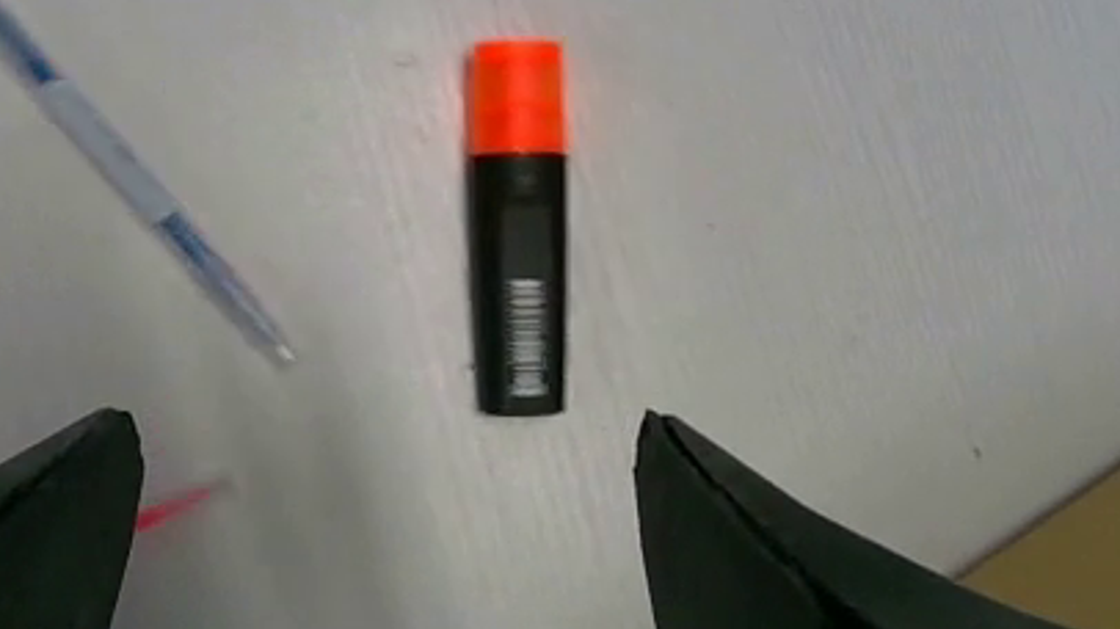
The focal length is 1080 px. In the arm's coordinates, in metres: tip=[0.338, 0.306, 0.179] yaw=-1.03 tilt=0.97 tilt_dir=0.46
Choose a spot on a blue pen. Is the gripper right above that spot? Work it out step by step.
Blue pen: pixel (64, 106)
Going straight down, the gripper lands at: (342, 421)
Offset right in the picture ≈ -0.079 m
Offset up in the picture ≈ 0.087 m
Picture right, in the arm's axes = (cos(yaw), sin(yaw)) = (cos(-1.03), sin(-1.03)) = (0.515, -0.857)
Picture up, in the arm's axes = (-sin(yaw), cos(yaw)) = (0.857, 0.515)
Move = offset right × picture right + offset up × picture up = -0.079 × (0.515, -0.857) + 0.087 × (0.857, 0.515) = (0.034, 0.113) m
New position = tip + move = (0.338, 0.306) + (0.034, 0.113) = (0.372, 0.419) m
Distance to move = √(0.034² + 0.113²) = 0.118 m
Lined up (within 0.02 m)? 0.118 ≥ 0.02, so no
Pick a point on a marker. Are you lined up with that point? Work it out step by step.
Marker: pixel (514, 78)
Going straight down, the gripper lands at: (342, 421)
Offset right in the picture ≈ 0.045 m
Offset up in the picture ≈ 0.094 m
Picture right, in the arm's axes = (cos(yaw), sin(yaw)) = (cos(-1.03), sin(-1.03)) = (0.515, -0.857)
Picture up, in the arm's axes = (-sin(yaw), cos(yaw)) = (0.857, 0.515)
Move = offset right × picture right + offset up × picture up = 0.045 × (0.515, -0.857) + 0.094 × (0.857, 0.515) = (0.104, 0.010) m
New position = tip + move = (0.338, 0.306) + (0.104, 0.010) = (0.442, 0.316) m
Distance to move = √(0.104² + 0.010²) = 0.104 m
Lined up (within 0.02 m)? 0.104 ≥ 0.02, so no
